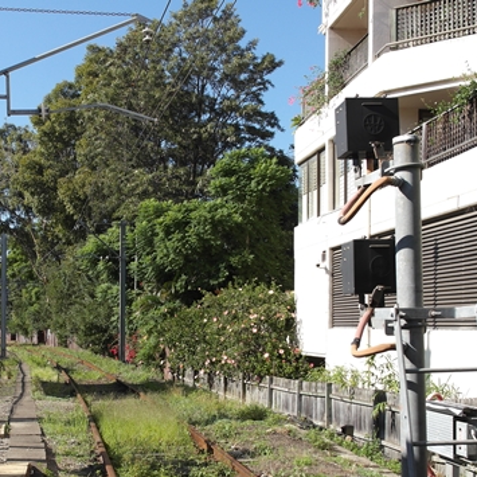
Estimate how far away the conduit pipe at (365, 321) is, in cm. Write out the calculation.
Edge pixels: (376, 285), (388, 351)
Physical size ≈ 35.4 cm
Apparent size = √((388 − 376)² + (351 − 285)²) = 67 px
Focal length ≈ 780 px
Depth = focal length × physical size / apparent size = 780 × 35.4 / 67 = 412.1 cm
